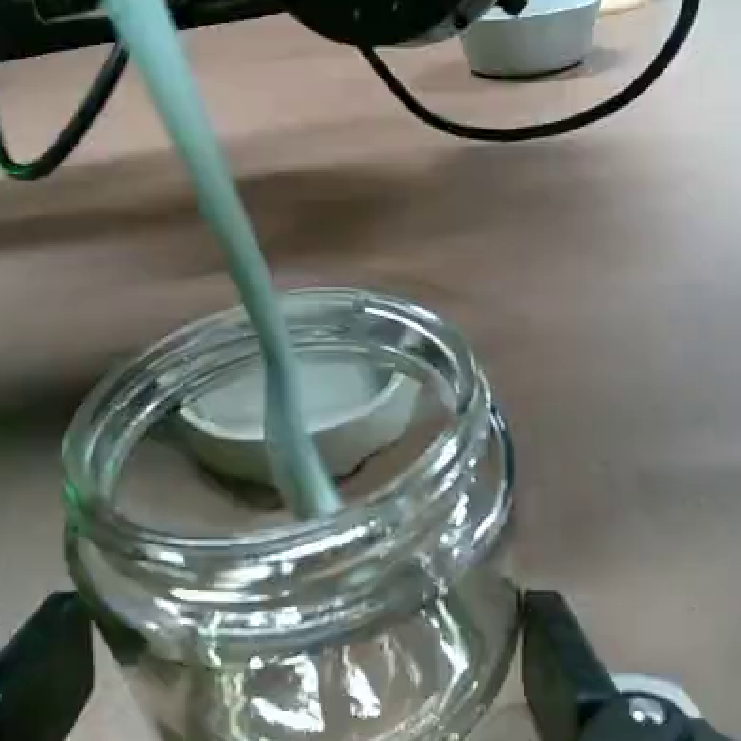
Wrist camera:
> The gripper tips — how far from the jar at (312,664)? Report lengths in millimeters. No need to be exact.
39 mm
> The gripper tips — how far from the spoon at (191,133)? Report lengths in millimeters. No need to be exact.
97 mm
